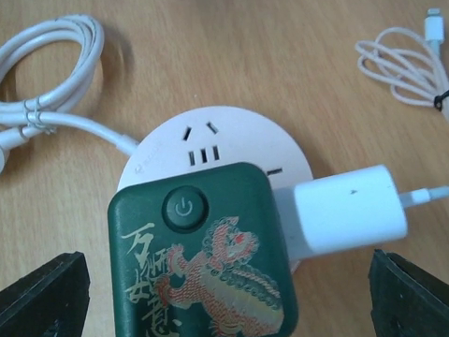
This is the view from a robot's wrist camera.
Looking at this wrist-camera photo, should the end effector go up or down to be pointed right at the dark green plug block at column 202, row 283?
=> Down.
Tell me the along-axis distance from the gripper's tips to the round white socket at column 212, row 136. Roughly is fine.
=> Approximately 10 cm.
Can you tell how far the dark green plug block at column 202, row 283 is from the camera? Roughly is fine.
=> Approximately 11 cm.
